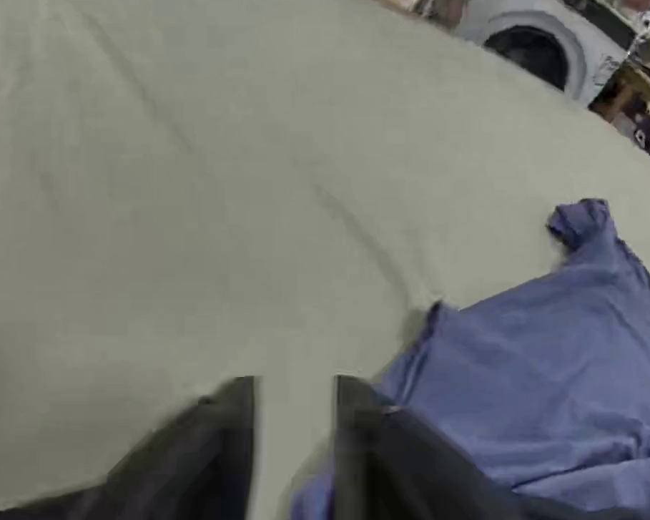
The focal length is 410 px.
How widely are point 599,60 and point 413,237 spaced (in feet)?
4.232

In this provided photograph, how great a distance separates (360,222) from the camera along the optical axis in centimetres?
31.5

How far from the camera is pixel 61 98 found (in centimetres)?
25.9

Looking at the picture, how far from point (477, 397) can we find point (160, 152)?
27.9 cm

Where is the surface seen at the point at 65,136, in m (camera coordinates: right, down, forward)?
(-0.187, -0.084, 0.244)

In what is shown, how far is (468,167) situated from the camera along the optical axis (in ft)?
1.428

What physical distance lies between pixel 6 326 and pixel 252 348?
13.7 cm

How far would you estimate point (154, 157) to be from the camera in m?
0.268

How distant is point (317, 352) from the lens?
241 mm

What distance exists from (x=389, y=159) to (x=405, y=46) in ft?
1.139

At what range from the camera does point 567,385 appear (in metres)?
0.301

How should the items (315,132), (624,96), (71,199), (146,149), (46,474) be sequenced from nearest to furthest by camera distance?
(46,474) < (71,199) < (146,149) < (315,132) < (624,96)

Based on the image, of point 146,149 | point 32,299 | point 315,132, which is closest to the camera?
point 32,299

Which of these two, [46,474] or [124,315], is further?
[124,315]

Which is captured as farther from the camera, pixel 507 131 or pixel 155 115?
pixel 507 131

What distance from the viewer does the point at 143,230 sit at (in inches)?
9.28

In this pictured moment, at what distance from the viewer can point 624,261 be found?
0.450 m

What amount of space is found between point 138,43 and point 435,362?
38.5 cm

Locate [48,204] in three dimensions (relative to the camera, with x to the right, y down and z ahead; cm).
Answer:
(-17.3, -3.0, 21.5)

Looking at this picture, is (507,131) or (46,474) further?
(507,131)

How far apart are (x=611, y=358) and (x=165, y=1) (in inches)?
25.43

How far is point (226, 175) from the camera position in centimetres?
28.6

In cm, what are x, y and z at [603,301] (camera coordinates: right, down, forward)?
(30.9, 5.6, 38.8)
